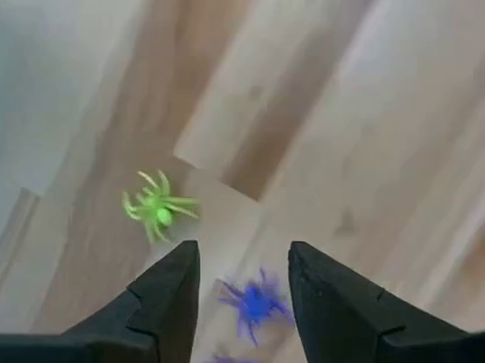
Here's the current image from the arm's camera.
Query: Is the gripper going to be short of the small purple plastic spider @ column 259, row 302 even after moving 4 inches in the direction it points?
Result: No
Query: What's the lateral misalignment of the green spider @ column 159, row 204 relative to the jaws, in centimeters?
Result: Around 3.5 centimeters left.
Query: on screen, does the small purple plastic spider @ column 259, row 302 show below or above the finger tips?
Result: The small purple plastic spider @ column 259, row 302 appears below the finger tips in the picture.
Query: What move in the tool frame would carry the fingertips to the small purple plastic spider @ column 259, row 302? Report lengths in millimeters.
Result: It's 11 millimeters right, 51 millimeters down and 52 millimeters forward.
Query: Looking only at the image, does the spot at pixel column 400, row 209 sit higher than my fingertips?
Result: Yes.
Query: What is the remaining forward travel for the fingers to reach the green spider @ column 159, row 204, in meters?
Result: Approx. 0.065 meters.
